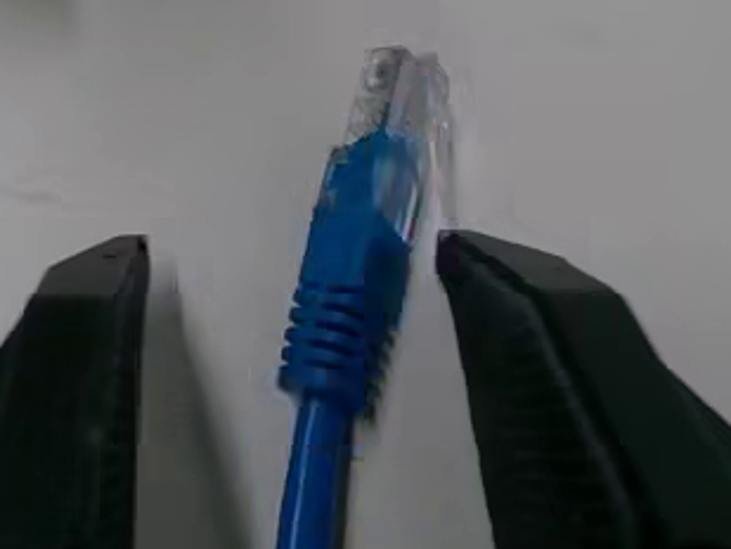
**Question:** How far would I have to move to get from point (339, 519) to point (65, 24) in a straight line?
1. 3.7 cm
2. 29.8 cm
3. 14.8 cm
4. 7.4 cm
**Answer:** 4

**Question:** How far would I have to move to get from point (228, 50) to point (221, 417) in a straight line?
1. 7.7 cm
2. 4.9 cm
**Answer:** 2

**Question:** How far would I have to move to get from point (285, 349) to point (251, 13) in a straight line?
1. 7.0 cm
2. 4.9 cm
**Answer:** 2

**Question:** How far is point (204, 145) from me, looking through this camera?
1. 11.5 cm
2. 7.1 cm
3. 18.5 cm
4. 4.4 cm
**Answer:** 1

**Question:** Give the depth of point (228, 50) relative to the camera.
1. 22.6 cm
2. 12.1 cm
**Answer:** 2

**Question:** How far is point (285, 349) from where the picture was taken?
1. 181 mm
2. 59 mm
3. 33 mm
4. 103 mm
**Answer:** 4

